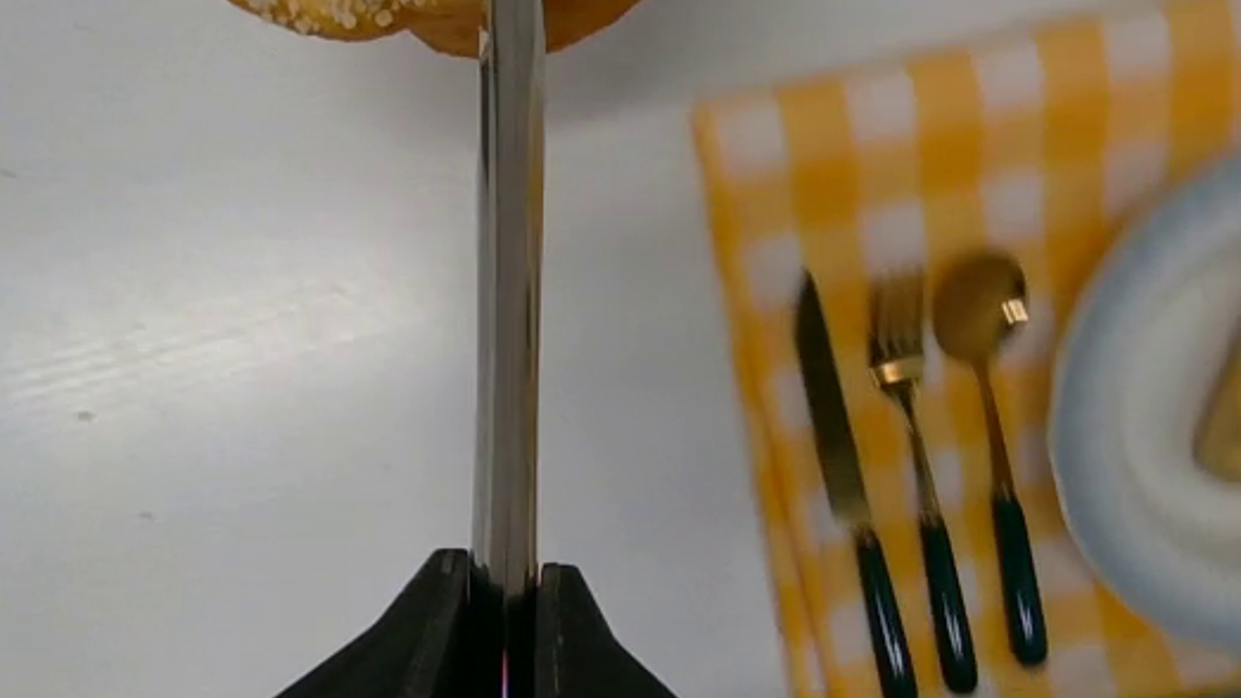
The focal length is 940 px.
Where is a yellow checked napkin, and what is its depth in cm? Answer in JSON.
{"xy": [1026, 141], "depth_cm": 36.3}
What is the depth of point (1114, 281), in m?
0.35
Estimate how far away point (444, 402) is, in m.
0.38
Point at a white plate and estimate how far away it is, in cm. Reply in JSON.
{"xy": [1199, 551], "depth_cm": 38.7}
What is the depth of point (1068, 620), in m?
0.41
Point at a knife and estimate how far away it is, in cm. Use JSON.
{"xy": [815, 350], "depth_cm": 37.8}
